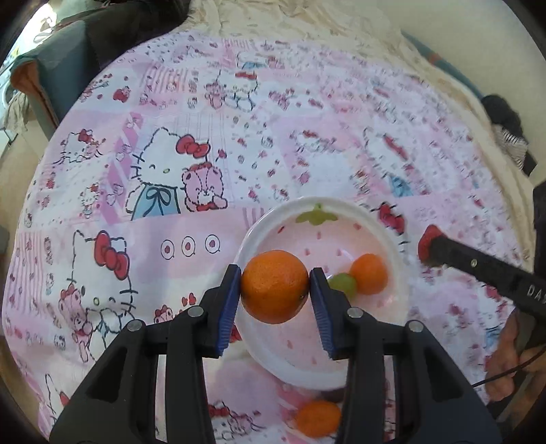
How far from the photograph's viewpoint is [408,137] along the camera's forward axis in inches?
13.46

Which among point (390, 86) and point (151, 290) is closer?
point (151, 290)

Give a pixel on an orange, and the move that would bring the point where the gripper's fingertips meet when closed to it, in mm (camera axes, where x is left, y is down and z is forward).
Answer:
(275, 286), offset (-1, -2, -30)

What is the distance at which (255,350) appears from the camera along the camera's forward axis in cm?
14.7

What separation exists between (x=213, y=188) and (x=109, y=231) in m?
0.115

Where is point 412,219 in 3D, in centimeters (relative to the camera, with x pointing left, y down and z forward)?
(-19.3, 0.0, 25.0)

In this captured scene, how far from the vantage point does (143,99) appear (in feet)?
0.755

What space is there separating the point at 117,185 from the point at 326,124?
1.003 feet

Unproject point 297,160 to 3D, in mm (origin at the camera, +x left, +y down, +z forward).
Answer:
(-29, -74, 256)

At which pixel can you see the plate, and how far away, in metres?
(392, 246), 0.222 metres

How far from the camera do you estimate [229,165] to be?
229 mm

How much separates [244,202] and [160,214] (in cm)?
8.5

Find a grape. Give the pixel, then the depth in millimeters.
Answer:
(344, 283), 186 millimeters

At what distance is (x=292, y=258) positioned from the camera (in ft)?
0.371

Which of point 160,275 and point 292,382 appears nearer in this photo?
point 292,382

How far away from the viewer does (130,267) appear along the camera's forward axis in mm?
154

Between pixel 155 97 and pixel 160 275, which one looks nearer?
pixel 160 275

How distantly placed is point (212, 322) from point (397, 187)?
298mm

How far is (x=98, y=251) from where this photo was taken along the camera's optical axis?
143mm

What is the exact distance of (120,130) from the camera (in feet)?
0.649
